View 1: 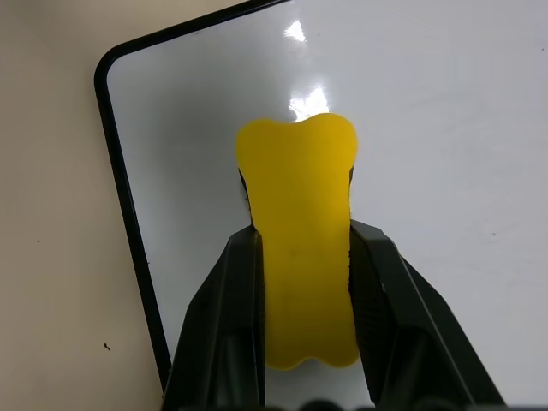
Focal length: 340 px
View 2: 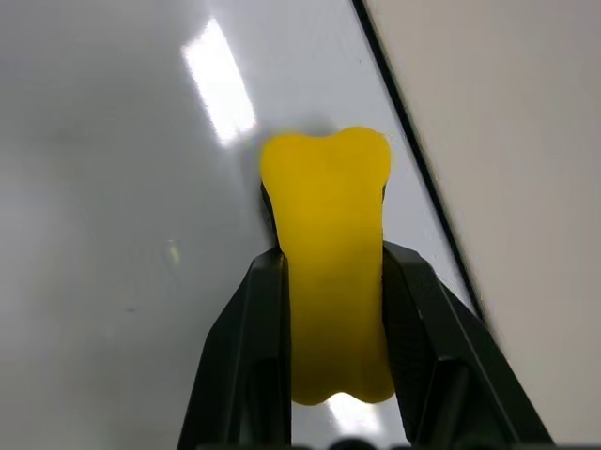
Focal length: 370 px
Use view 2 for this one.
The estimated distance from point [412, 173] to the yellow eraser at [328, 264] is 2.2 in.
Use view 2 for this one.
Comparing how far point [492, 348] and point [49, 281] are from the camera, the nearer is point [492, 348].
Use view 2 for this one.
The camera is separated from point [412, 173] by 4.9 in.
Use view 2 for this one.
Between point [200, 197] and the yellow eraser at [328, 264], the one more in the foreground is the yellow eraser at [328, 264].
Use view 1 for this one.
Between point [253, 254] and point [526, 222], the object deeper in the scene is point [526, 222].
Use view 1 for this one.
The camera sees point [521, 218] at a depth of 4.2 in.
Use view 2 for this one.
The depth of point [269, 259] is 3.3 in.
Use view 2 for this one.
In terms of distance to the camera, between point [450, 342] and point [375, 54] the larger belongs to point [375, 54].
